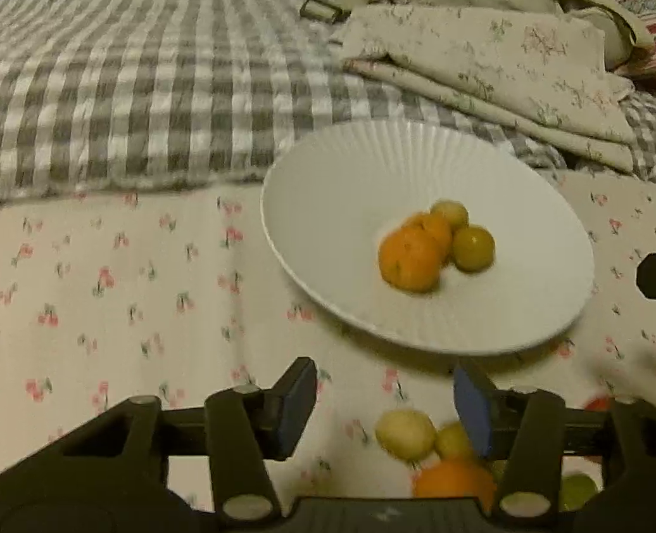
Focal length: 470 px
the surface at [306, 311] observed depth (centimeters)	26.6
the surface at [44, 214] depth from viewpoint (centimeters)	29.6
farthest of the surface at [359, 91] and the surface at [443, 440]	surface at [359, 91]
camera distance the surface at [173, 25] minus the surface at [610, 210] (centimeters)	6.2
